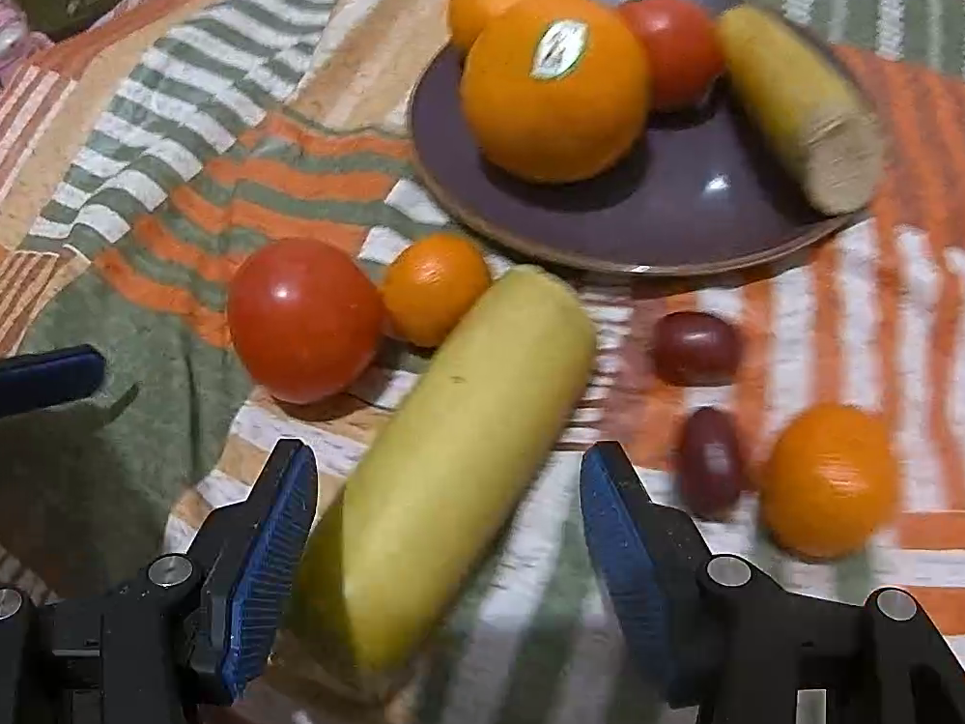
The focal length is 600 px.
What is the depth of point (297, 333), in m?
0.152
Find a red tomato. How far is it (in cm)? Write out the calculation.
Position in the image: (303, 313)
Opposite edges: (248, 371), (355, 265)
Size in pixels = √((355 − 248)² + (371 − 265)²) = 151 px
Real size ≈ 4.1 cm
Depth = focal length × real size ÷ size in pixels = 600 × 4.1 ÷ 151 = 16.3 cm
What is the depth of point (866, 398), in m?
0.140
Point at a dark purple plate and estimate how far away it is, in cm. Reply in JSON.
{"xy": [700, 195], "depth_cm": 19.6}
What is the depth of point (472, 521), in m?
0.124
